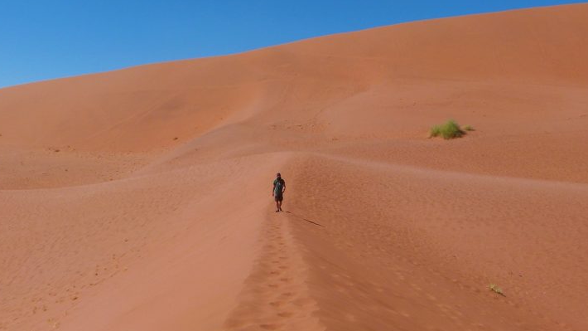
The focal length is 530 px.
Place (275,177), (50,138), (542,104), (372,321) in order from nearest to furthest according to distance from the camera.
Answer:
(372,321) → (275,177) → (542,104) → (50,138)

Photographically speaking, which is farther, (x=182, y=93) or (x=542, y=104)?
(x=182, y=93)

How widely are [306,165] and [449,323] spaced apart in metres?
11.6

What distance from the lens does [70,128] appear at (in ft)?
145

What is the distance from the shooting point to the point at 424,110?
33.7 m

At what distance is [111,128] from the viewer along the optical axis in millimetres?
43325

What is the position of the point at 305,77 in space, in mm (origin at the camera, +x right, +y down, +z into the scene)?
(995, -7834, 47840)

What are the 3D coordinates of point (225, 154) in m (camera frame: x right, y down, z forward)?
(-3.51, -0.55, 27.38)

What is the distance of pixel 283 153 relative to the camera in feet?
71.2

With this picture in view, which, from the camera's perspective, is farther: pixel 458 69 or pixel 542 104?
pixel 458 69

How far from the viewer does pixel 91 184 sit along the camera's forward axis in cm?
2514

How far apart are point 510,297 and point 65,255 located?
11.5 metres

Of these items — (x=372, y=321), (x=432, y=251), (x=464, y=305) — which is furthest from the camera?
(x=432, y=251)

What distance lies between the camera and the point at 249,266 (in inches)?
265

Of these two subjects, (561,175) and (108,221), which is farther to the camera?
(561,175)

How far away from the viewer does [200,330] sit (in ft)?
15.5

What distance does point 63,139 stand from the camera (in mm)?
42240

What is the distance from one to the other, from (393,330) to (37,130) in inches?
1779

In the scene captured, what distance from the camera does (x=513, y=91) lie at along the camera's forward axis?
3628cm

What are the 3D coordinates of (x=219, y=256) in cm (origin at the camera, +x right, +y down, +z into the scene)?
(-119, 144, 840)

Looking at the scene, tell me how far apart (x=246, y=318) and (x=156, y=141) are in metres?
37.0

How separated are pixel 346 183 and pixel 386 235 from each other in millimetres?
4309

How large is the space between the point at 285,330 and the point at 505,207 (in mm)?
12407
